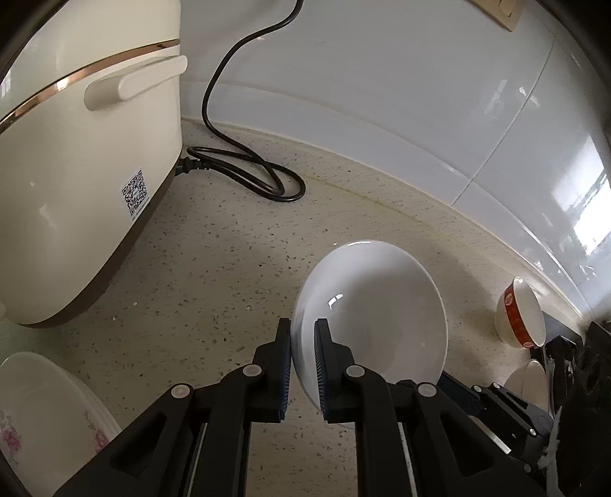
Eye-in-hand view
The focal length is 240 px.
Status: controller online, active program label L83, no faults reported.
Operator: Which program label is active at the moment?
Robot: The active program label is L83.
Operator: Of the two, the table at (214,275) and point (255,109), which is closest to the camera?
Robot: table at (214,275)
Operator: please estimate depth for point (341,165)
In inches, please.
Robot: 10.9
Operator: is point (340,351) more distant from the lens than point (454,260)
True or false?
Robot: False
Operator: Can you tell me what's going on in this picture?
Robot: Two black gripper fingers are at the edge of a white bowl over a speckled countertop, with a cream appliance, a black power cord, a floral-patterned dish and a small white cup or bowl with a red band around it.
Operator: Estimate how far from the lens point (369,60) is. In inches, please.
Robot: 7.0
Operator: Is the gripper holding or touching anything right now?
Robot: It appears to have the rim of a white bowl between its two black fingers.
